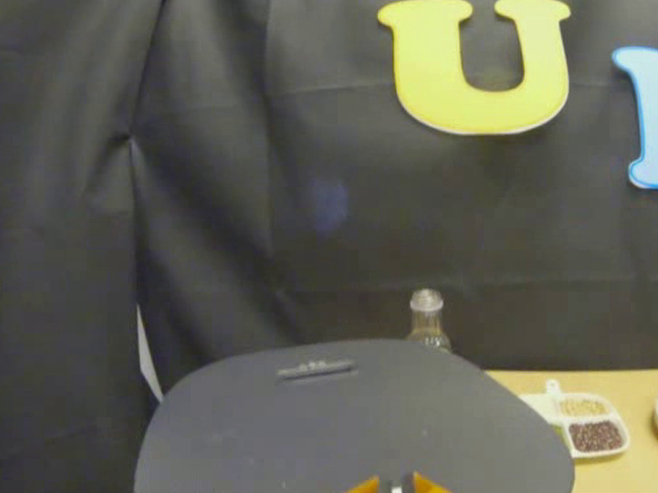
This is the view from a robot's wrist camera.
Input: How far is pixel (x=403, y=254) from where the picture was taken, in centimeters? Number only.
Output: 71.8
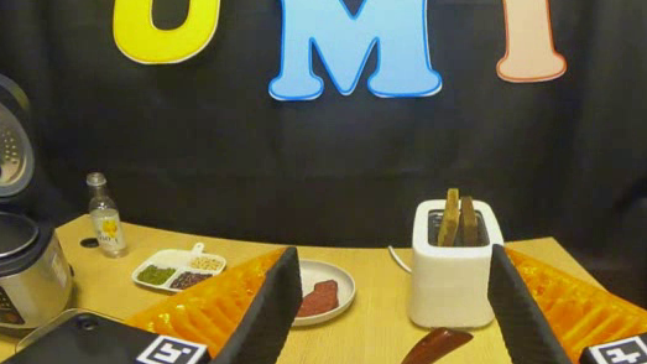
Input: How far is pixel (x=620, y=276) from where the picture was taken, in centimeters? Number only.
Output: 75.6
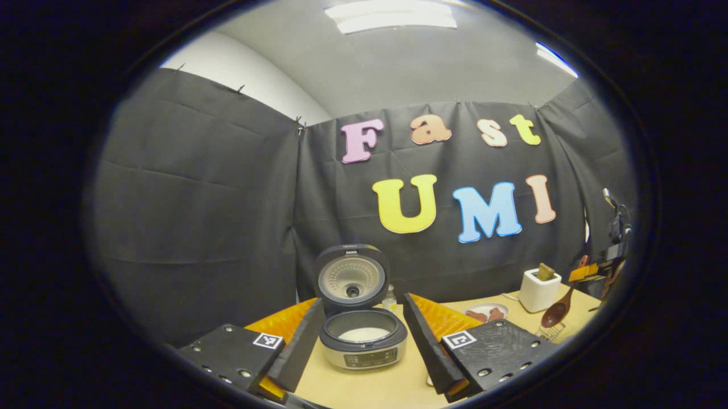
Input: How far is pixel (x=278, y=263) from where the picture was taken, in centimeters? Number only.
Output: 94.1
